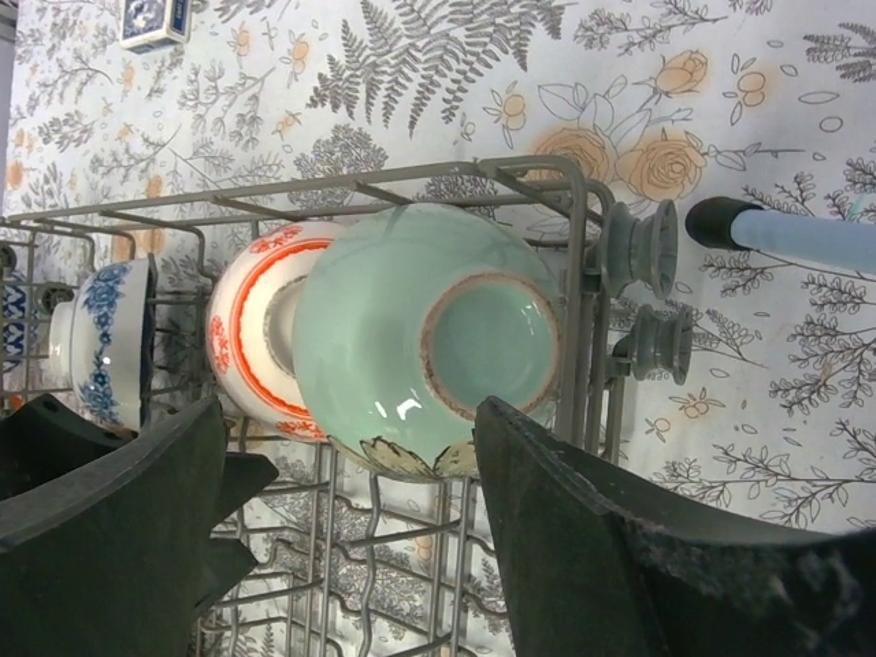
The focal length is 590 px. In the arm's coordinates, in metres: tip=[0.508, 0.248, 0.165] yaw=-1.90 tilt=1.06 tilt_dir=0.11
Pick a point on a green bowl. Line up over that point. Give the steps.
Green bowl: at (429, 314)
Where the gripper would land: (454, 395)
Error right in the picture: about -0.006 m
Error up in the picture: about 0.027 m
Picture right, in the arm's axes = (cos(yaw), sin(yaw)) = (cos(-1.90), sin(-1.90)) = (-0.323, -0.946)
Picture up, in the arm's axes = (-sin(yaw), cos(yaw)) = (0.946, -0.323)
Move = error right * picture right + error up * picture up = -0.006 * (-0.323, -0.946) + 0.027 * (0.946, -0.323) = (0.027, -0.003) m
New position = tip + move = (0.508, 0.248) + (0.027, -0.003) = (0.535, 0.245) m
Distance to move = sqrt(0.027^2 + (-0.003)^2) = 0.027 m
Lined up already (within 0.02 m)? 0.027 >= 0.02, so no
